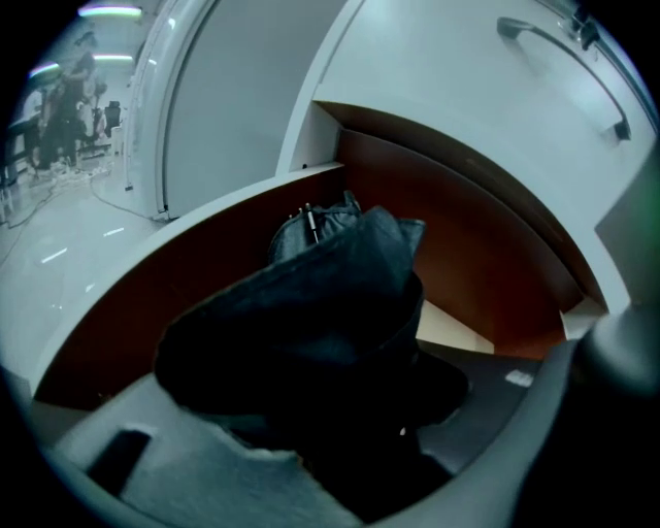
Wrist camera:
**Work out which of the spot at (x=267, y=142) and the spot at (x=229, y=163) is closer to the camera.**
spot at (x=229, y=163)

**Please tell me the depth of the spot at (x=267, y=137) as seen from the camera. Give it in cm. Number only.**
38.2

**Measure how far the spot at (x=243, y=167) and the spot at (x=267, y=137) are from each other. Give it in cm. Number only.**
12.2

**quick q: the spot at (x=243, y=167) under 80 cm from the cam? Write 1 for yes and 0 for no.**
1

